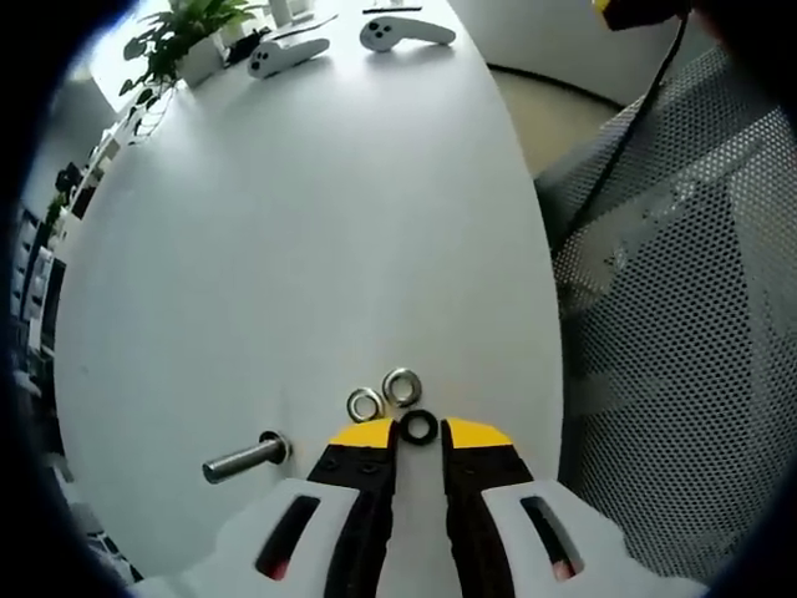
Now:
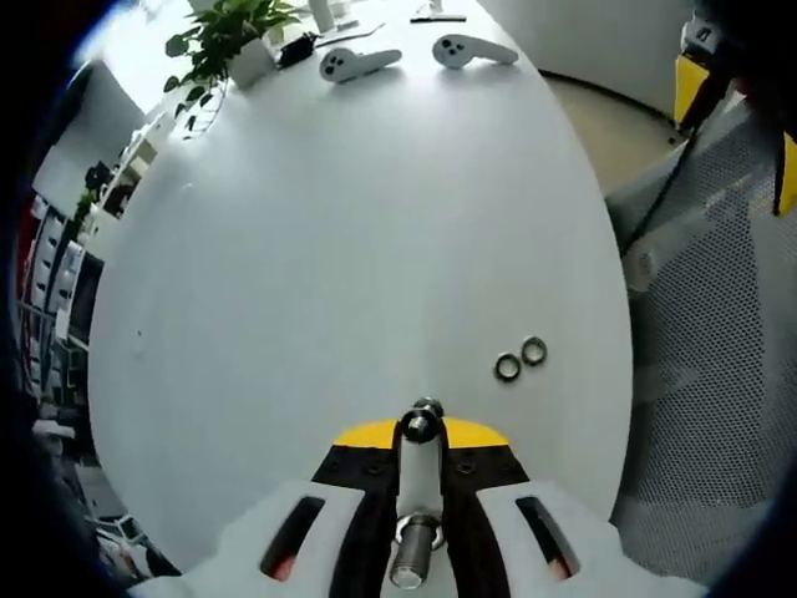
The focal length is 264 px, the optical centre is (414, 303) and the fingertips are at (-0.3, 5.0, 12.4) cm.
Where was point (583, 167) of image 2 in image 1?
[512, 147]
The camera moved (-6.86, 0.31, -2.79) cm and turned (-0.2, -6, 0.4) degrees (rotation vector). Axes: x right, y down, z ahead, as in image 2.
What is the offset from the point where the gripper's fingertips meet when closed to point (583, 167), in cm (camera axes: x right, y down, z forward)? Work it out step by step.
In image 1: (512, 147)
Lens distortion: too large to triangulate
Depth ~ 19.3 cm
Right of the camera ~ 16.4 cm
Down from the camera ~ -13.3 cm
From the fingertips = (right, down, depth) - fingertips = (16.4, -13.3, 19.3) - (-0.3, 5.0, 12.4) = (16.7, -18.3, 6.9) cm
Would closing now pinch that exact spot? no
